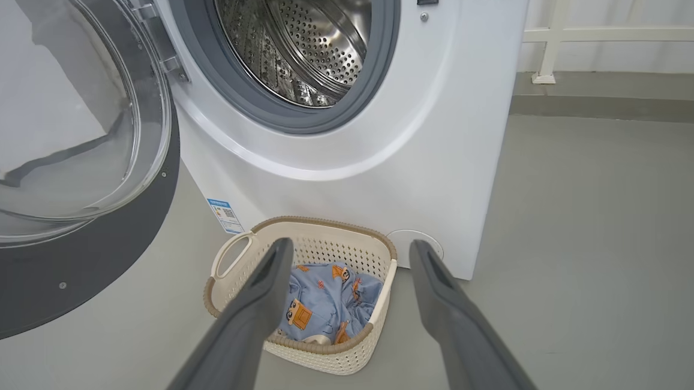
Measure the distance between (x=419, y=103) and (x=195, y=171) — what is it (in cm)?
47.5

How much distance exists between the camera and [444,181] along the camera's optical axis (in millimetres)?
411

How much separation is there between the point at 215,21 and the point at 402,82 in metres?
0.305

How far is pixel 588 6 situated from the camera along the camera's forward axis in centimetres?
85.3

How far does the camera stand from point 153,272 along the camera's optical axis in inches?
26.89

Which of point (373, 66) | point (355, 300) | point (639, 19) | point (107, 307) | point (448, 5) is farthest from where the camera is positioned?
point (639, 19)

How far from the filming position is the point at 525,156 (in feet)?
2.702

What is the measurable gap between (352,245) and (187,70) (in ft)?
1.300

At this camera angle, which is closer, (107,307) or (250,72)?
(250,72)

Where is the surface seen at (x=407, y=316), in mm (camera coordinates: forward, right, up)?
(513, 103, -209)

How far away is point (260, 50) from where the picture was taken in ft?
1.746

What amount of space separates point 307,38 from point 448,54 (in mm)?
429

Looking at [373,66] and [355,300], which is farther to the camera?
[355,300]

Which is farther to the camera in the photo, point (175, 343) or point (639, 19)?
point (639, 19)

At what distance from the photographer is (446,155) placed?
1.265 ft

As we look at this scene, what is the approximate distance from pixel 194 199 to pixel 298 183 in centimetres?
52.8

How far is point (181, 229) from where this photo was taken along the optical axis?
31.17 inches

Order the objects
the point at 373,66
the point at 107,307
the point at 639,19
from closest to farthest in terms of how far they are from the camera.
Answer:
the point at 373,66 → the point at 107,307 → the point at 639,19

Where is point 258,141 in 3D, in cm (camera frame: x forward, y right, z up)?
(51.3, -15.3, 9.2)

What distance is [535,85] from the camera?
0.966 m

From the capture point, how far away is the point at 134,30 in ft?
1.305

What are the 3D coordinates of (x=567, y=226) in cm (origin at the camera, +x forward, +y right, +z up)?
(61.8, 45.3, -6.5)

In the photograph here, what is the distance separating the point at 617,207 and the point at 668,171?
0.215 m
